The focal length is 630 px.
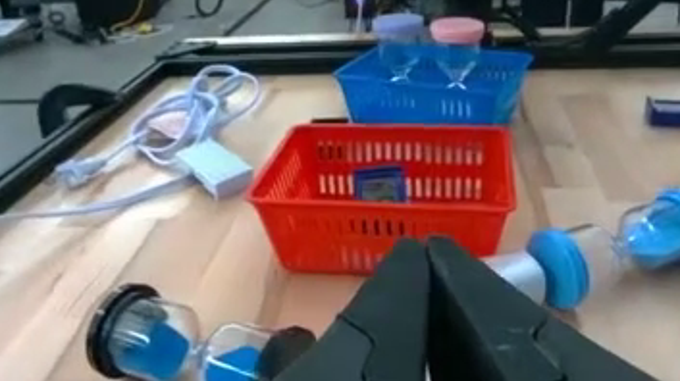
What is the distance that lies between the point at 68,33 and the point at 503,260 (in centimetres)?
450.4

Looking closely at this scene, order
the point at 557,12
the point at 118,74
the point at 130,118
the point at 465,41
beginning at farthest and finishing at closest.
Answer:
the point at 118,74
the point at 557,12
the point at 130,118
the point at 465,41

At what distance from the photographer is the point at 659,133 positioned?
0.525 meters

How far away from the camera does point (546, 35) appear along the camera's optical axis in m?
0.778

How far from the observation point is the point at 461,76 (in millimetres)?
527

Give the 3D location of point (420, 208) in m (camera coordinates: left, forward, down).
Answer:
(-0.044, 0.338, 0.009)

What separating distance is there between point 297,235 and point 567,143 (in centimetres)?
27.1

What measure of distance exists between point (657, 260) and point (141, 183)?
1.251 feet

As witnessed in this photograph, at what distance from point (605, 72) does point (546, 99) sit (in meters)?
0.109

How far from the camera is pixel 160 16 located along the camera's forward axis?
4.597m

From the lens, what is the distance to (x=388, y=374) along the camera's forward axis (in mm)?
61

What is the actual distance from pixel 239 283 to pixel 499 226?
6.29 inches

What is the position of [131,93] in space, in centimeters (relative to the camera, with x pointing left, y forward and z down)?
(22.5, 68.2, -10.7)

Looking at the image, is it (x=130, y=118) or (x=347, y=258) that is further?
(x=130, y=118)

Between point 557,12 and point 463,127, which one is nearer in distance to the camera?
point 463,127

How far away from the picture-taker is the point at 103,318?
0.303 m

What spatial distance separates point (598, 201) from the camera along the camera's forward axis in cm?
43.6

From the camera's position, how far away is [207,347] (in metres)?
0.289

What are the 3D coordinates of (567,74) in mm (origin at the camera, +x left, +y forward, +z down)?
(-251, 669, -129)

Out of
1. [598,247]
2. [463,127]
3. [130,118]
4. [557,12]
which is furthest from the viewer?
[557,12]

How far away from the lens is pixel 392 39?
53.7cm

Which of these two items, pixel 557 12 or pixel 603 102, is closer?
pixel 603 102

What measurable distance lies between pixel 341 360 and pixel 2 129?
11.050 ft
